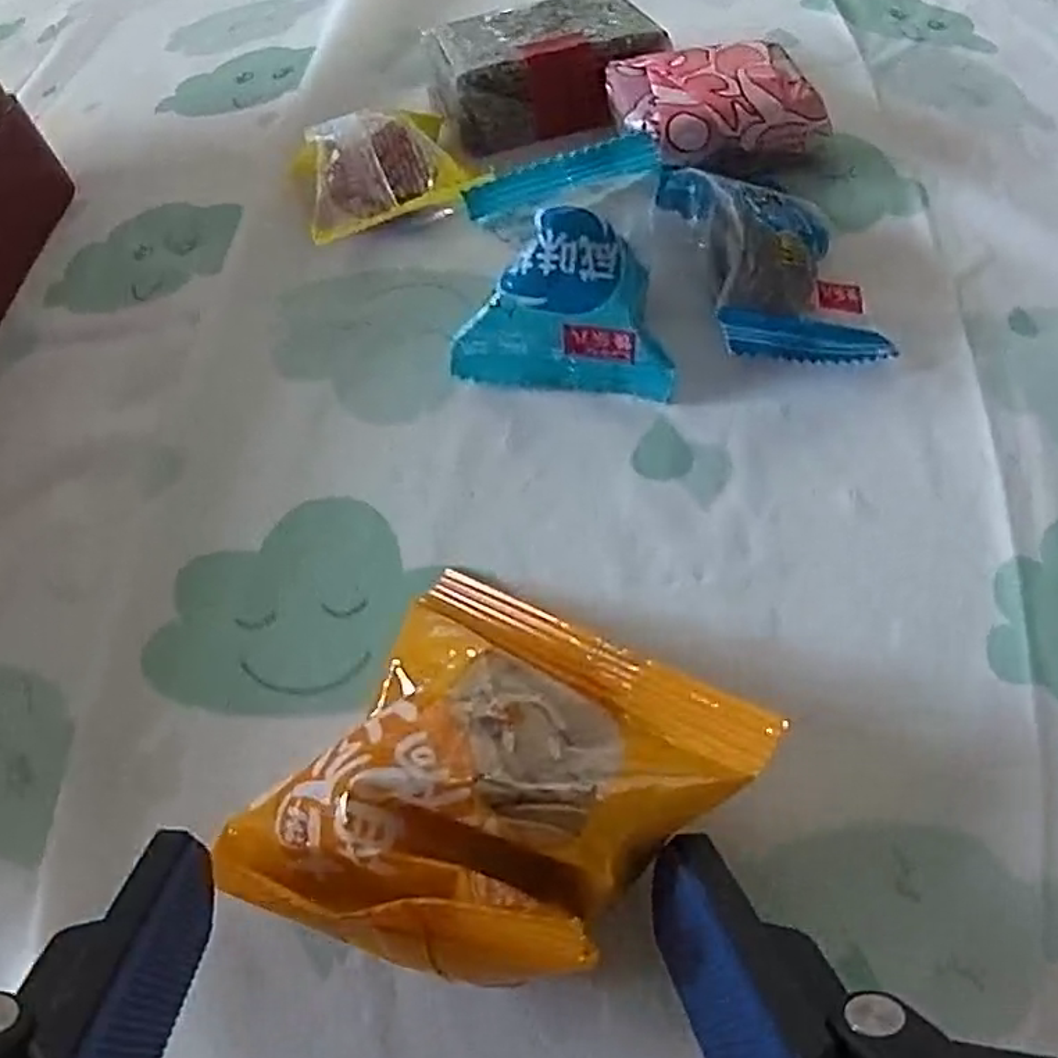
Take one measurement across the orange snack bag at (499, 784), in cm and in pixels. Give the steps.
Physical span: about 5.3 cm
Edge pixels: (416, 967), (573, 625)
Apparent span = sqrt((573 - 416)^2 + (967 - 625)^2) = 376 px
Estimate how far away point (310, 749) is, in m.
0.148
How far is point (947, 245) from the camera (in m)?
0.160
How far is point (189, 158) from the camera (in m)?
0.234
